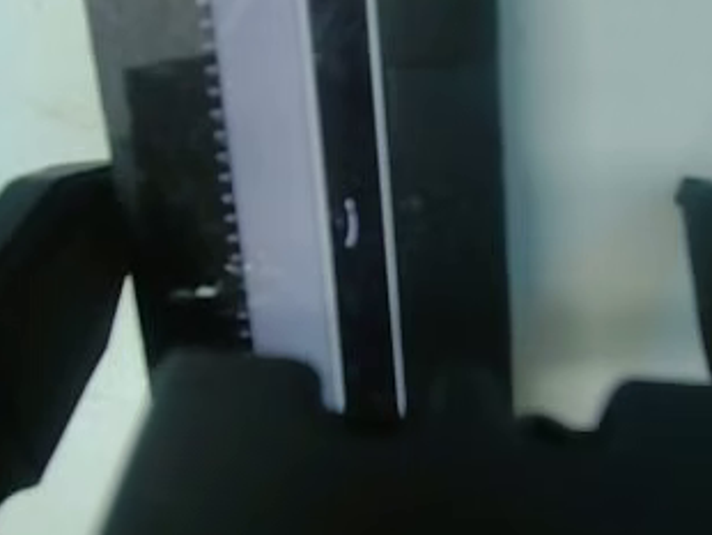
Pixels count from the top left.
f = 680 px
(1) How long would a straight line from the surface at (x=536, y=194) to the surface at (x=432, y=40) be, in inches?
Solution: 1.5 inches
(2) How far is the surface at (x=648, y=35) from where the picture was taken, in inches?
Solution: 4.2 inches
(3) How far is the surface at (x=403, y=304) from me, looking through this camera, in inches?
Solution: 4.0 inches
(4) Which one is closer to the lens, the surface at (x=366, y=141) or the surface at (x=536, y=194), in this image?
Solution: The surface at (x=366, y=141)
